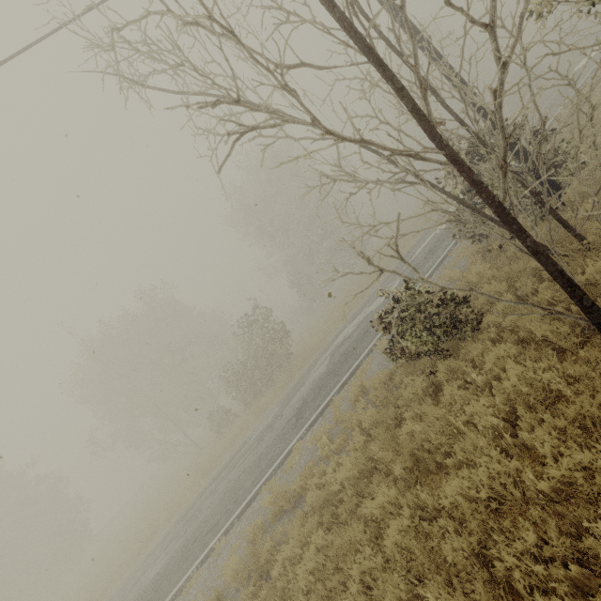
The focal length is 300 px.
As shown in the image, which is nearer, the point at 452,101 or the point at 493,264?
the point at 493,264

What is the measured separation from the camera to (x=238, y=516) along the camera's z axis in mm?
9422

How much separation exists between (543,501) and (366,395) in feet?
18.6

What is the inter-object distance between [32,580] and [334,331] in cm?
2722

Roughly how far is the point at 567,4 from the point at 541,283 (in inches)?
479

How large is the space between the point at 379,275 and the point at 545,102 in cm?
2670

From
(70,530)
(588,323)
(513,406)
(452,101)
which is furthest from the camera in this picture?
(452,101)

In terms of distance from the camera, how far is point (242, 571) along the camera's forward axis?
661cm

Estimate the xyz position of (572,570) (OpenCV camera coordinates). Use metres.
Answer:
(2.40, 2.38, 2.65)

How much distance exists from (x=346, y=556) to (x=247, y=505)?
5.81 m

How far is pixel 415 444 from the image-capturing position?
525 centimetres

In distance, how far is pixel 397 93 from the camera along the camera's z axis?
12.7 ft

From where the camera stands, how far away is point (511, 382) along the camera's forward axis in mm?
4465

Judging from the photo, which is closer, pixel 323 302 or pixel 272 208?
pixel 272 208

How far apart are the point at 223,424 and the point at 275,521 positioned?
17034mm

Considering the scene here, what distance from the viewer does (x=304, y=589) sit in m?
4.70

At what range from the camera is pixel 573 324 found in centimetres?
479

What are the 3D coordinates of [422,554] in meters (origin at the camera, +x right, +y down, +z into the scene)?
(1.49, 3.12, 3.69)

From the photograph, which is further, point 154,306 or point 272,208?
point 272,208

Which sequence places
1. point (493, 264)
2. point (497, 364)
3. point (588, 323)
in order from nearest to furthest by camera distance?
point (588, 323)
point (497, 364)
point (493, 264)

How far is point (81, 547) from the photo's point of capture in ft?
90.6
